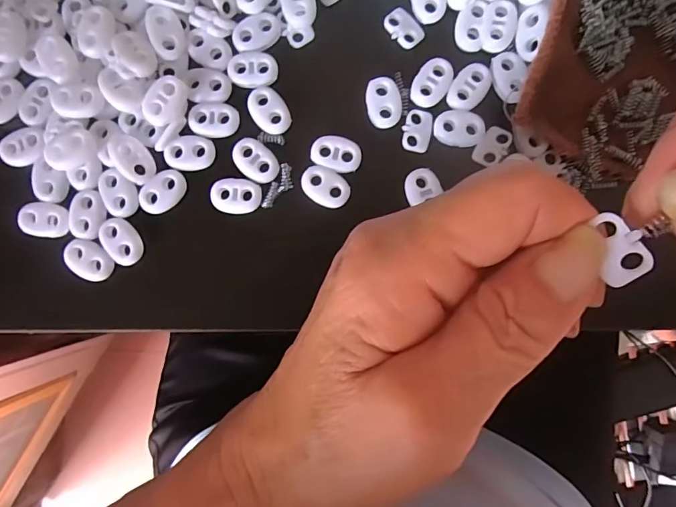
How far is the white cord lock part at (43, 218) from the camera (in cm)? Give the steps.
Endpoints: (17, 220), (68, 220)
Physical size ≈ 2.3 cm
Size in pixels = 68 - 17 = 51 px
Focal length ≈ 440 px
Depth = focal length × physical size / size in pixels = 440 × 2.3 / 51 = 19.8 cm
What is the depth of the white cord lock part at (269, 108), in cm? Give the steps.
Endpoints: (257, 88), (280, 134)
Physical size ≈ 2.4 cm
Size in pixels = √((280 - 257)² + (134 - 88)²) = 51 px
Depth = focal length × physical size / size in pixels = 440 × 2.4 / 51 = 20.7 cm
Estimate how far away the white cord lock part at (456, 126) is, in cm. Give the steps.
Endpoints: (433, 129), (485, 129)
Physical size ≈ 2.4 cm
Size in pixels = 485 - 433 = 52 px
Depth = focal length × physical size / size in pixels = 440 × 2.4 / 52 = 20.3 cm
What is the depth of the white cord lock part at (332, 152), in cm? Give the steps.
Endpoints: (310, 155), (361, 155)
Physical size ≈ 2.4 cm
Size in pixels = 361 - 310 = 51 px
Depth = focal length × physical size / size in pixels = 440 × 2.4 / 51 = 20.7 cm
